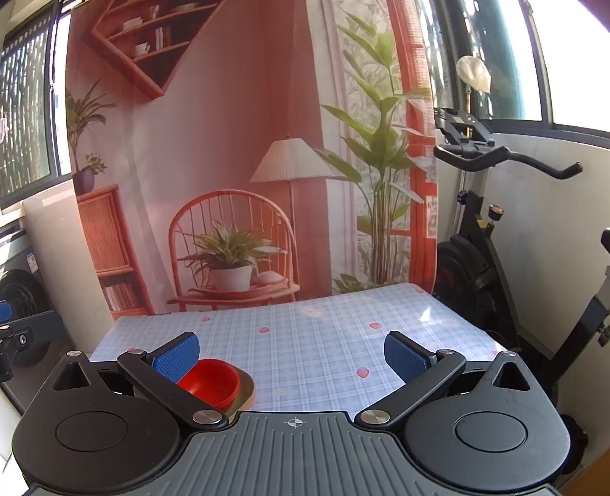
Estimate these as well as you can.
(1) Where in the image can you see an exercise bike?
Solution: (x=487, y=228)
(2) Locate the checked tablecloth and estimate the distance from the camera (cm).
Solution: (x=305, y=343), 63.9 centimeters
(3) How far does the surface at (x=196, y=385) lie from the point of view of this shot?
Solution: Roughly 50.5 centimeters.
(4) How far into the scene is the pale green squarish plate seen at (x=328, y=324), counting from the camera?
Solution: I don't see any pale green squarish plate in this image.
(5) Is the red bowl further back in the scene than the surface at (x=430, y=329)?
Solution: No.
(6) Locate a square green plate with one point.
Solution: I can't see the square green plate here.
